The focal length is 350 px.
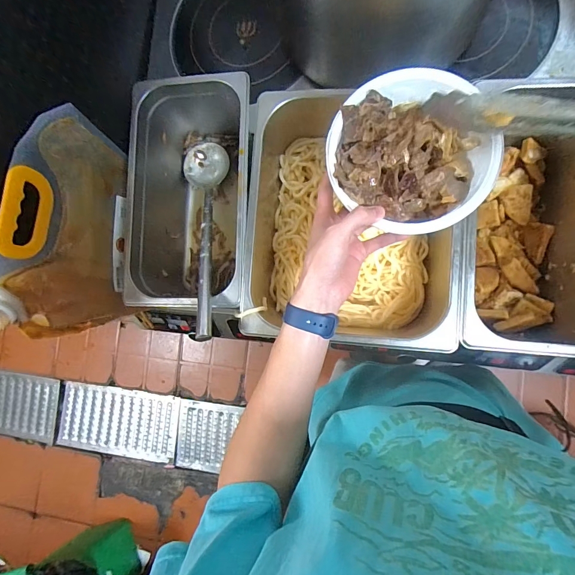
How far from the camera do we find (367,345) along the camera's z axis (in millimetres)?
421

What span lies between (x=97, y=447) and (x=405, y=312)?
1679 millimetres

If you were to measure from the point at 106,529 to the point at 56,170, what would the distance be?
5.087 ft

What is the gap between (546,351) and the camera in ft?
1.271

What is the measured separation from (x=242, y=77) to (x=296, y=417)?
1.438 ft

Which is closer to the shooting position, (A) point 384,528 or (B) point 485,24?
(A) point 384,528

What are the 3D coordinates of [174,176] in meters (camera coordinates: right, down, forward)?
(-0.192, -0.190, 0.598)

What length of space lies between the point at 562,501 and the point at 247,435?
262 mm

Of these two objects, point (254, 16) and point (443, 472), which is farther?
point (254, 16)

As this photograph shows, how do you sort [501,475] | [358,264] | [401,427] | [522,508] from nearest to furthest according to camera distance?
[522,508] < [501,475] < [401,427] < [358,264]

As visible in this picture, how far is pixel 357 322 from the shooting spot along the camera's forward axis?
1.626 feet

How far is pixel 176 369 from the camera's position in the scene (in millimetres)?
1555

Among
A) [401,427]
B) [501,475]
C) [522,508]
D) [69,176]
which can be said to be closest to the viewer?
[522,508]

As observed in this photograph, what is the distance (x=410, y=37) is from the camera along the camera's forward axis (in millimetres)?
521

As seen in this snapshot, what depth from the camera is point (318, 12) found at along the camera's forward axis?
522 millimetres

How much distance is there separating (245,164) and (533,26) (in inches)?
20.49

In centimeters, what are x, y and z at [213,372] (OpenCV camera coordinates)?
(-31.9, 36.8, 151.7)

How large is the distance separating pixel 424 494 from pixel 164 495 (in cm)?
157.7

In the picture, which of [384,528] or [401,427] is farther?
[401,427]

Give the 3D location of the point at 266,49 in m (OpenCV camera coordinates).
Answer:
(-0.039, -0.438, 0.648)

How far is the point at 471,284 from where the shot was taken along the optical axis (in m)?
0.406

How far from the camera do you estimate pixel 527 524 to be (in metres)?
0.208

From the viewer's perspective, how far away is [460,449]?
273mm
